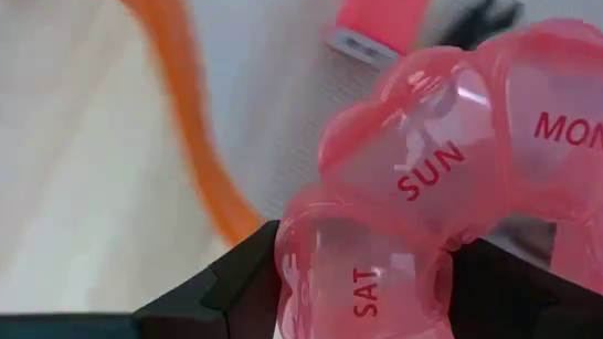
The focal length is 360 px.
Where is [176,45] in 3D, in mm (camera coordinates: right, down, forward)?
(-56, -55, 162)

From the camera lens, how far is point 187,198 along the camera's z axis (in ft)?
0.55

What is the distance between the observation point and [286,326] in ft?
0.29

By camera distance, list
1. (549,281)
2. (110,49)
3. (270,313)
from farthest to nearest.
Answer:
(110,49) > (270,313) > (549,281)

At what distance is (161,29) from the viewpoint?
16.2 centimetres

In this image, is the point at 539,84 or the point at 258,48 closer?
the point at 539,84

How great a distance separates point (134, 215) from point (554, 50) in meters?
0.17

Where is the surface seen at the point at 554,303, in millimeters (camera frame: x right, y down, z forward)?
(42, 22, 56)

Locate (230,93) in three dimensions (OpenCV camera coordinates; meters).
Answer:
(-0.032, -0.034, 0.164)

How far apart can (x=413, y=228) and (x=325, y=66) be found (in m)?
0.10

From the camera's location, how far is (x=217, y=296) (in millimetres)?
62

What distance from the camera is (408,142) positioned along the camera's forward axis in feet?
0.25

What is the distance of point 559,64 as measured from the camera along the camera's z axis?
72mm

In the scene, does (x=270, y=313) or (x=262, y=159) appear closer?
(x=270, y=313)

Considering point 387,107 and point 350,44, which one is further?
point 350,44

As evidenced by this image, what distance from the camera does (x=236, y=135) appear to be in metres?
0.17

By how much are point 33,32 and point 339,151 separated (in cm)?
15.8

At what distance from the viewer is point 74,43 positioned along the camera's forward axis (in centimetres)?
16.1

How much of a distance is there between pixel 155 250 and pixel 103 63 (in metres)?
0.09

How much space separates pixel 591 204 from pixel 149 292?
172 mm

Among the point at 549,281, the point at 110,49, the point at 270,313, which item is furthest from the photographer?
the point at 110,49

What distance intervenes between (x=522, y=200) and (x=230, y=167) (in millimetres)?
121

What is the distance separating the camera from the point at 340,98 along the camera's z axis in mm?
165
